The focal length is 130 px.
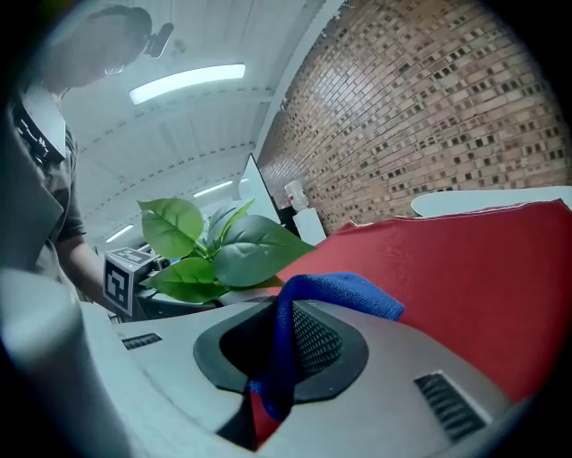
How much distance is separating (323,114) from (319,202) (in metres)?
1.32

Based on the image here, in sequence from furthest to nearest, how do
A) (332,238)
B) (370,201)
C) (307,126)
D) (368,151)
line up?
(307,126) > (370,201) > (368,151) > (332,238)

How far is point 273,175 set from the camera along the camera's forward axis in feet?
10.81

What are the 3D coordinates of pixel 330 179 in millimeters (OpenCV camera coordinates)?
(651, -750, 1796)

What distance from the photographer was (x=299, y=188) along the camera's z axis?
7.321ft

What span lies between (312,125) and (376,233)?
1.95 meters

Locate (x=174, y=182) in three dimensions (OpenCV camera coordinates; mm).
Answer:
(-3520, -1605, 3485)

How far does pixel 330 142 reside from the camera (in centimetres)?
150.5

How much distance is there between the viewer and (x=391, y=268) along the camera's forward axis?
8.17 inches

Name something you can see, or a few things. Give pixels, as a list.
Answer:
- blue cloth [344, 291]

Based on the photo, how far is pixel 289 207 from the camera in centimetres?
281.7

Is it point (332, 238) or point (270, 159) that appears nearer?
point (332, 238)

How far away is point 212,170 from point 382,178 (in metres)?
4.83

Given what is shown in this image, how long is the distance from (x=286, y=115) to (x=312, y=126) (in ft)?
2.27

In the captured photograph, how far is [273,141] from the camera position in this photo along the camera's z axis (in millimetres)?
2588

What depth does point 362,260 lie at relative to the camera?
0.914 ft

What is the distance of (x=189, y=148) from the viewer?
2577 millimetres

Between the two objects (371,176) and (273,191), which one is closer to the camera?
(371,176)
